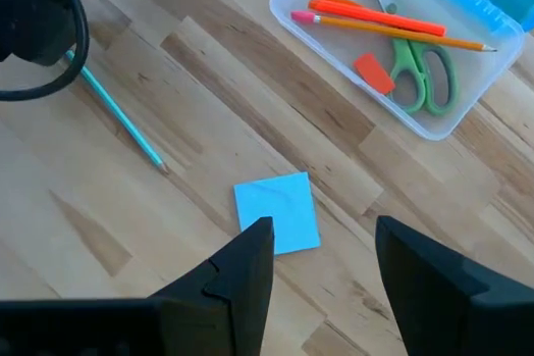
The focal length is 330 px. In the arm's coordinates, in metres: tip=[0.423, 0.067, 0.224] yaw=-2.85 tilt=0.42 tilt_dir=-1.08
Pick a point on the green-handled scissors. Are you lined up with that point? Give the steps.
Green-handled scissors: at (426, 75)
Spot straight below the gripper: (327, 204)
Error right in the picture ~ 0.099 m
Error up in the picture ~ 0.128 m
Picture right, in the arm's axes = (cos(yaw), sin(yaw)) = (cos(-2.85), sin(-2.85)) = (-0.958, -0.287)
Picture up, in the arm's axes = (-sin(yaw), cos(yaw)) = (0.287, -0.958)
Move = error right * picture right + error up * picture up = 0.099 * (-0.958, -0.287) + 0.128 * (0.287, -0.958) = (-0.058, -0.151) m
New position = tip + move = (0.423, 0.067) + (-0.058, -0.151) = (0.365, -0.084) m
Length of the move = sqrt((-0.058)**2 + (-0.151)**2) = 0.162 m
Lined up (within 0.02 m)? 0.162 >= 0.02, so no
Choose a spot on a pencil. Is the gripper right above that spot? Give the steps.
Pencil: at (405, 34)
Spot straight below the gripper: (327, 204)
Error right in the picture ~ 0.078 m
Error up in the picture ~ 0.170 m
Picture right, in the arm's axes = (cos(yaw), sin(yaw)) = (cos(-2.85), sin(-2.85)) = (-0.958, -0.287)
Picture up, in the arm's axes = (-sin(yaw), cos(yaw)) = (0.287, -0.958)
Move = error right * picture right + error up * picture up = 0.078 * (-0.958, -0.287) + 0.170 * (0.287, -0.958) = (-0.026, -0.185) m
New position = tip + move = (0.423, 0.067) + (-0.026, -0.185) = (0.397, -0.118) m
Length of the move = sqrt((-0.026)**2 + (-0.185)**2) = 0.187 m
Lined up (within 0.02 m)? 0.187 >= 0.02, so no
